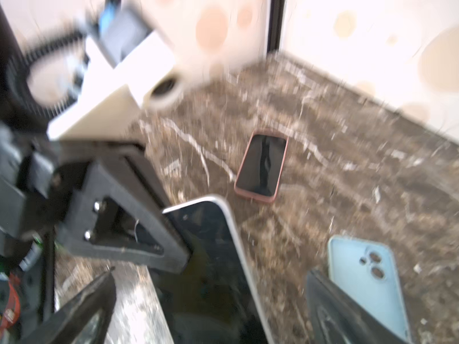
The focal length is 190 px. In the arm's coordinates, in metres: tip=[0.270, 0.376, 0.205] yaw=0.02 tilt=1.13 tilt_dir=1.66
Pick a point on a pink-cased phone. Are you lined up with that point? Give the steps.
Pink-cased phone: pixel (259, 132)
Going straight down, the gripper lands at: (215, 291)
Error right in the image ≈ 0.088 m
Error up in the image ≈ 0.309 m
Image right, in the arm's axes = (cos(yaw), sin(yaw)) = (cos(0.02), sin(0.02)) = (1.000, 0.020)
Image up, in the arm's axes = (-sin(yaw), cos(yaw)) = (-0.020, 1.000)
Move = error right × image right + error up × image up = 0.088 × (1.000, 0.020) + 0.309 × (-0.020, 1.000) = (0.082, 0.311) m
Goal = tip + move = (0.270, 0.376) + (0.082, 0.311) = (0.352, 0.687) m
Distance to move = √(0.082² + 0.311²) = 0.322 m
Lined up (within 0.02 m)? 0.322 ≥ 0.02, so no
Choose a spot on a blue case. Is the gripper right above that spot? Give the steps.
Blue case: pixel (362, 262)
Going straight down, the gripper lands at: (215, 291)
Error right in the image ≈ 0.186 m
Error up in the image ≈ 0.050 m
Image right, in the arm's axes = (cos(yaw), sin(yaw)) = (cos(0.02), sin(0.02)) = (1.000, 0.020)
Image up, in the arm's axes = (-sin(yaw), cos(yaw)) = (-0.020, 1.000)
Move = error right × image right + error up × image up = 0.186 × (1.000, 0.020) + 0.050 × (-0.020, 1.000) = (0.185, 0.054) m
Goal = tip + move = (0.270, 0.376) + (0.185, 0.054) = (0.455, 0.430) m
Distance to move = √(0.185² + 0.054²) = 0.193 m
Lined up (within 0.02 m)? 0.193 ≥ 0.02, so no
